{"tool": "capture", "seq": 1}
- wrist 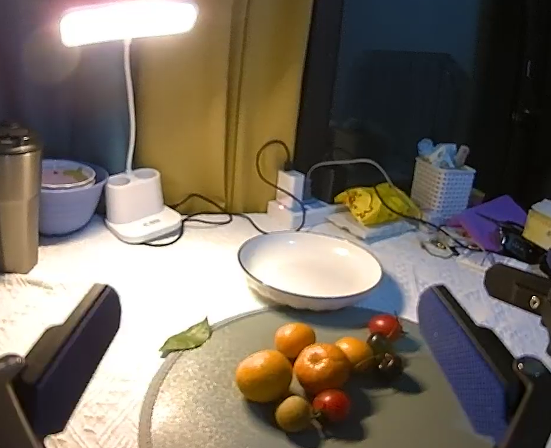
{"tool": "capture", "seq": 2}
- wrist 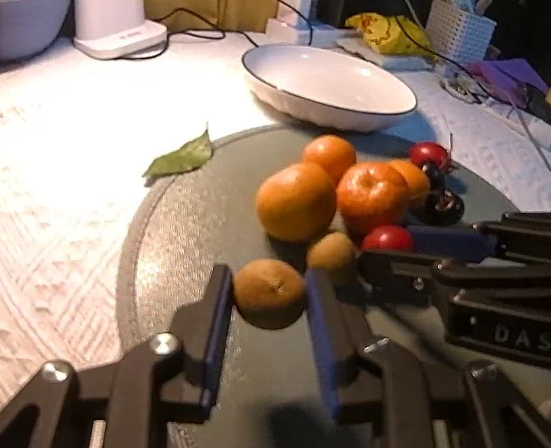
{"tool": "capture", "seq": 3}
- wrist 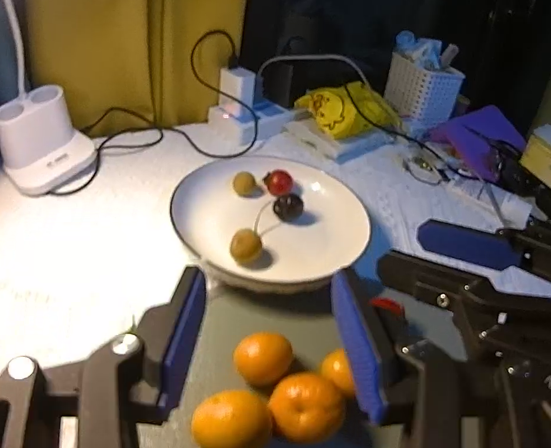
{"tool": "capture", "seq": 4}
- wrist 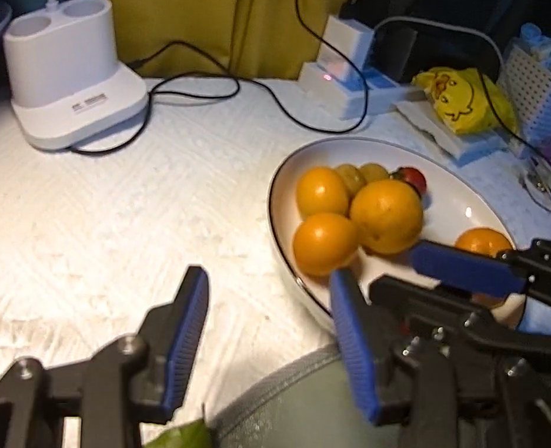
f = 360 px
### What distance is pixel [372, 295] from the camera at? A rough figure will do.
6 in.

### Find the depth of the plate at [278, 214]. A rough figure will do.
8 in.

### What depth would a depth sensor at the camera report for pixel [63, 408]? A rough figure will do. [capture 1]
3 in.

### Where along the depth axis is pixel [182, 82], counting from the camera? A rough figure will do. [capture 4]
12 in.

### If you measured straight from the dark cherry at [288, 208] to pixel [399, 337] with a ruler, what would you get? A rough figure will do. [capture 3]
10 in.

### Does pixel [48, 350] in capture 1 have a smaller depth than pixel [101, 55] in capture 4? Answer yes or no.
Yes.

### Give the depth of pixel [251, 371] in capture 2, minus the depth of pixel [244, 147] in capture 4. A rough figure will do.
-5 in.

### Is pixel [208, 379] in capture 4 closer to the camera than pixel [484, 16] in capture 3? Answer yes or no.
Yes.

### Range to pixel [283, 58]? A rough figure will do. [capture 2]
15 in.

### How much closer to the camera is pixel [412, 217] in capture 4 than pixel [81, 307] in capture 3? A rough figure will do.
2 in.

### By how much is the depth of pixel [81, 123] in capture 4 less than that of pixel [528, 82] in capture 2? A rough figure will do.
11 in.

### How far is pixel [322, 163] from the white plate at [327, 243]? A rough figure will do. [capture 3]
6 in.

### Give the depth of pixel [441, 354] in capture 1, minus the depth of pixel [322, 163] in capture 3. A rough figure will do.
-14 in.

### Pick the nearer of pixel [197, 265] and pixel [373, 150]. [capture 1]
Pixel [197, 265].

